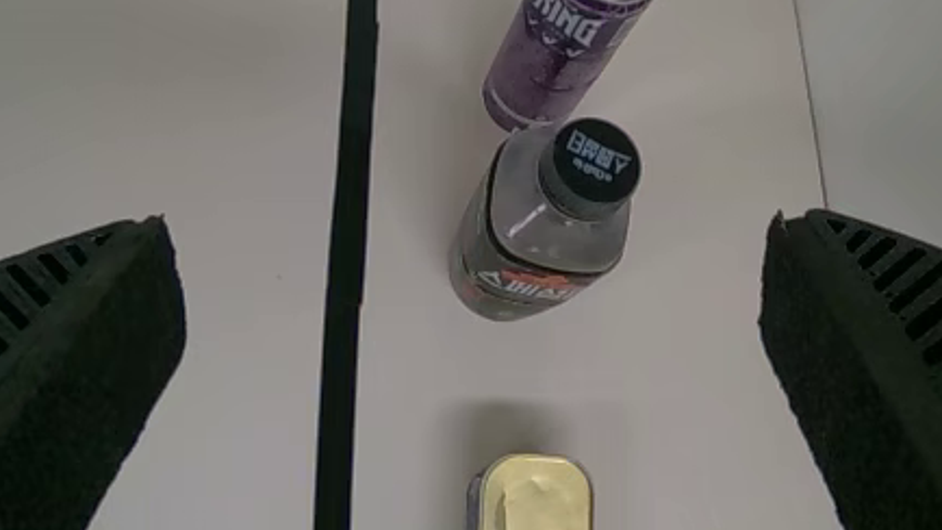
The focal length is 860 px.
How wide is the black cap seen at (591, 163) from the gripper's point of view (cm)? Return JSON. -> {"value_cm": 3.8}
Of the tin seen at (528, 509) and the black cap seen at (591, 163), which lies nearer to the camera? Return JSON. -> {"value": "black cap"}
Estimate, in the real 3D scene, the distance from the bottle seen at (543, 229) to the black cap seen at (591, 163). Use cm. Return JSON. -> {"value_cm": 3.9}
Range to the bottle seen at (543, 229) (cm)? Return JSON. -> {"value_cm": 36.6}
